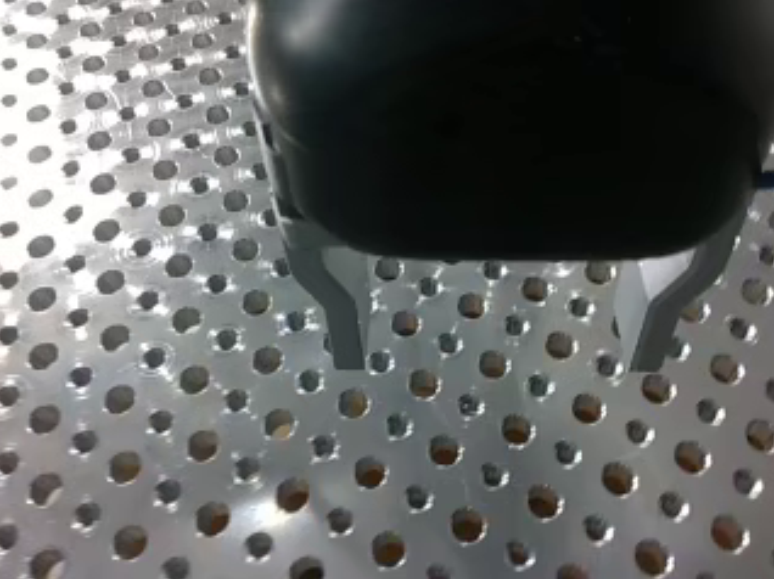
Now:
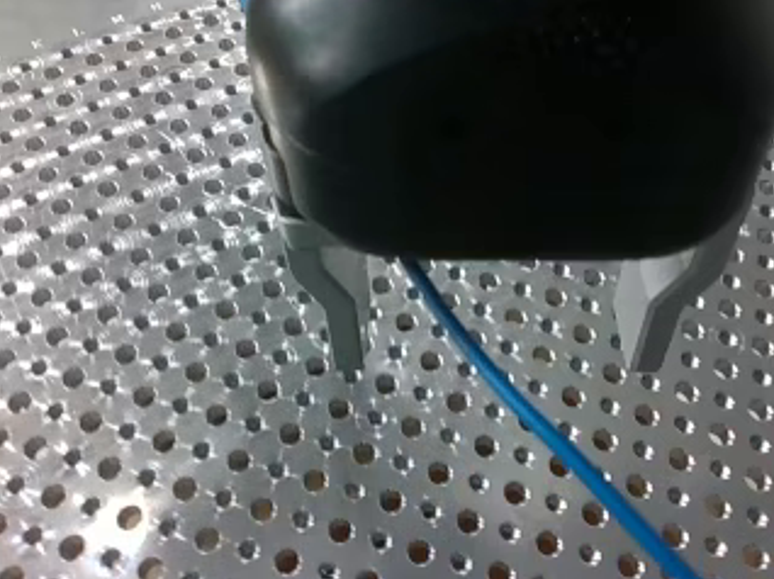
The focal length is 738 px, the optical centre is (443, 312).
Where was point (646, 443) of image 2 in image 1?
out of view
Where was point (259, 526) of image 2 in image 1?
[398, 342]
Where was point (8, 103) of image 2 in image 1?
out of view
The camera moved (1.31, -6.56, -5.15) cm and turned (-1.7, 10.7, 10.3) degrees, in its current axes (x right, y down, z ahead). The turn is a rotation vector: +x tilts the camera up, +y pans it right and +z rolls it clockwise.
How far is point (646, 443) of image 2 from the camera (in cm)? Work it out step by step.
Same point in image 1: out of view, so can't triangulate
Estimated depth ≈ 27.7 cm
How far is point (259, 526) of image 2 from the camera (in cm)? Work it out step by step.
Same point in image 1: (398, 342)
Lens distortion: small
Without the rotation = (398, 342) rotated by (1.7, -10.7, -10.3) degrees = (262, 341)
Disparity in y = 341 - 526 = -185 px
Pixels from centre = 341 - 312 = 29 px
Depth = (focal length · move down - pixels from centre · move ahead) / disparity = (738 · (-6.56) - 29 · (-5.15)) / (-185) = (-4841.28 - (-149.35)) / (-185) = -4691.93 / (-185) = 25.4 cm
